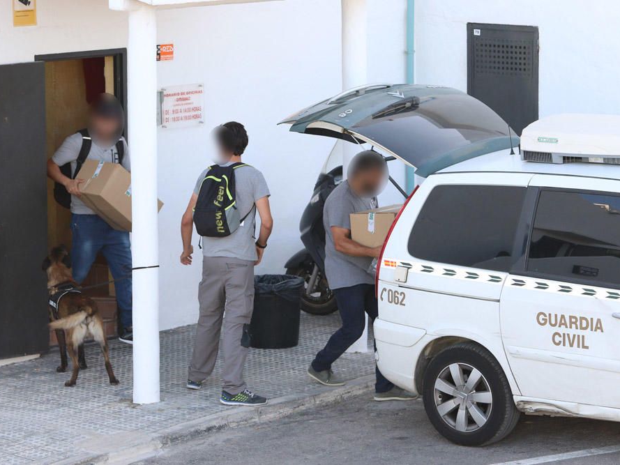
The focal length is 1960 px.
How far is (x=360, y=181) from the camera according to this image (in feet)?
47.7

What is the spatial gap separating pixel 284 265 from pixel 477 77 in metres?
4.86

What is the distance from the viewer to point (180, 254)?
19.0 m

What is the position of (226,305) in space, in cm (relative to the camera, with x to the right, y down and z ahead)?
(-61, 53, 1436)

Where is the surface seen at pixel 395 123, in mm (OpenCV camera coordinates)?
(578, -739, 13340)

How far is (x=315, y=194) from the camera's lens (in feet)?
60.9

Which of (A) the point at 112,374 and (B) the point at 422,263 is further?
(A) the point at 112,374

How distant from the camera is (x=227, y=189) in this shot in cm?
1391

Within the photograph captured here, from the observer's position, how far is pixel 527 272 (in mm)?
11658

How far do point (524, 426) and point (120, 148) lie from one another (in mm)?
5541

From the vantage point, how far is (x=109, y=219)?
55.4ft

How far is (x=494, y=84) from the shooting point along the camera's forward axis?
24502mm

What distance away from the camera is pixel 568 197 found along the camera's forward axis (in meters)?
11.6

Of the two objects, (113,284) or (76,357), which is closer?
(76,357)

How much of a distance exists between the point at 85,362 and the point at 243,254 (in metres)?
2.64

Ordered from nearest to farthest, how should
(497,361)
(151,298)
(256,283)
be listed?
(497,361)
(151,298)
(256,283)

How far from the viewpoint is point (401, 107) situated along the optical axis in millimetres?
13716

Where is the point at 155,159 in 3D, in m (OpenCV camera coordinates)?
(-1.11, -0.52, 14.05)

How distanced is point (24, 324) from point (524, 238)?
577 centimetres

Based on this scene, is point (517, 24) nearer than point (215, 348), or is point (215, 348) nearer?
point (215, 348)

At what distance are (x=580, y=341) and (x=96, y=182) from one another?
240 inches

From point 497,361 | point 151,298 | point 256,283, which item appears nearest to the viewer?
point 497,361

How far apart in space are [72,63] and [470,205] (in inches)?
340
